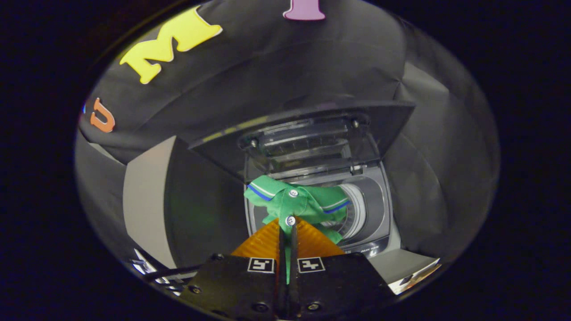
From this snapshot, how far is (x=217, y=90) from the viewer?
46.3cm

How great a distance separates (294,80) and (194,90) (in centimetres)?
42.2

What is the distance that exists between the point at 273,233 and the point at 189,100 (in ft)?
2.149

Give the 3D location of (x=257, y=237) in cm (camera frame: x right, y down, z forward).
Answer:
(-2.6, 6.7, 10.5)

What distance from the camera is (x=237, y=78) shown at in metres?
0.440

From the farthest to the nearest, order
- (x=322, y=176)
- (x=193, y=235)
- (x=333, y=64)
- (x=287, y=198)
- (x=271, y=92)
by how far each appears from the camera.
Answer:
(x=271, y=92), (x=333, y=64), (x=322, y=176), (x=193, y=235), (x=287, y=198)

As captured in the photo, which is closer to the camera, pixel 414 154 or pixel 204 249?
pixel 204 249

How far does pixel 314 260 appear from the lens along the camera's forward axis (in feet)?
0.221

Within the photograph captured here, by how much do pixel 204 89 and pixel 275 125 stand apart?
49.1 cm

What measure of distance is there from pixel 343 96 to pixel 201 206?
79.3cm

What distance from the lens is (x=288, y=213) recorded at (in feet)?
0.458

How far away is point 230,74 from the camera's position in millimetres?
406

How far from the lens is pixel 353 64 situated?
16.40 inches

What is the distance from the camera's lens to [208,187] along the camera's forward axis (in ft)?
0.976

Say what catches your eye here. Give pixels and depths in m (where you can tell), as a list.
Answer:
- green shirt (297, 205): 0.147 m
- washing machine (379, 210)
- lid (312, 133): 0.205 m

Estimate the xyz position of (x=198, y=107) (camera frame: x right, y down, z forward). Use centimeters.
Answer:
(-40.5, -30.1, 51.2)

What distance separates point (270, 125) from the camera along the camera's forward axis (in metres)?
0.187

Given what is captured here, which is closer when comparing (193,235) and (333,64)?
(193,235)
